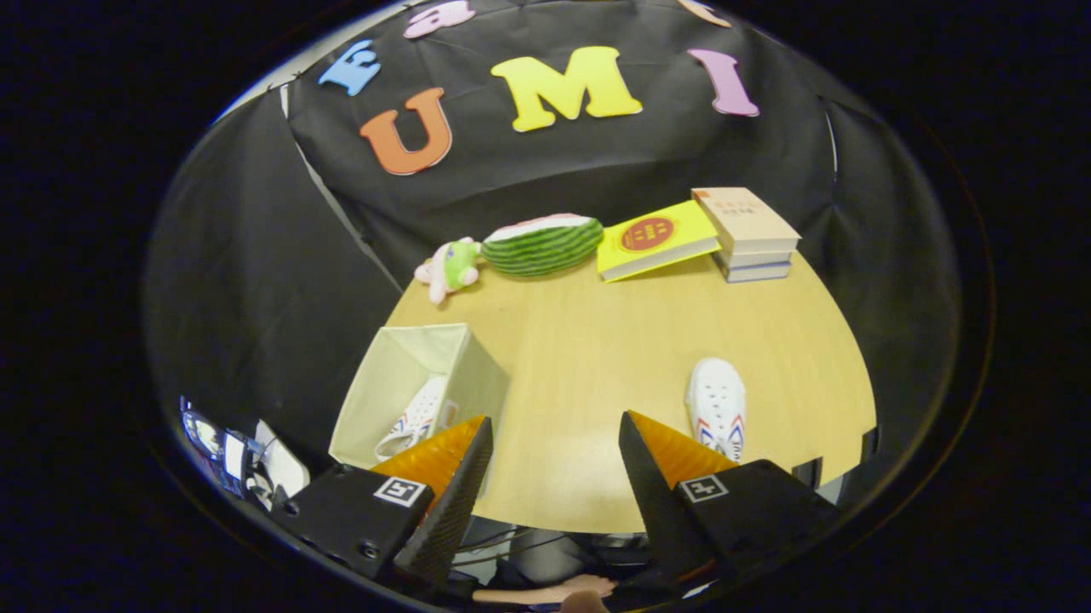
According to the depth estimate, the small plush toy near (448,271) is 0.656 meters from the camera.
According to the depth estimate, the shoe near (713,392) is 0.316 meters from the camera.
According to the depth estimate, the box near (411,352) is 0.455 meters from the camera.
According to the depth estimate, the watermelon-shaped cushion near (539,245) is 0.577 meters from the camera.
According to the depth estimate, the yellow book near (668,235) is 0.532 meters from the camera.
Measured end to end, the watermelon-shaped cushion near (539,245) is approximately 0.290 meters.
